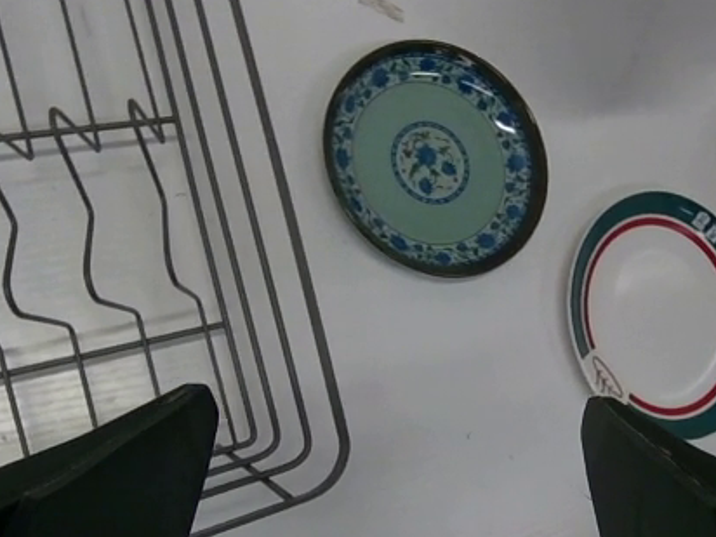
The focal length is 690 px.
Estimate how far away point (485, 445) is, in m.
0.424
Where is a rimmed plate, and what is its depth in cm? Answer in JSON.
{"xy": [668, 308], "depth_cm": 49.0}
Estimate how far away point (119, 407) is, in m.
0.344
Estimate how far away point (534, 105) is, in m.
0.469
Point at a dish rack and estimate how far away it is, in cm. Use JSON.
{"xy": [87, 259], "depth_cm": 34.6}
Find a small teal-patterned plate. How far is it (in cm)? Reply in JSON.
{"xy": [435, 152], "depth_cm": 43.1}
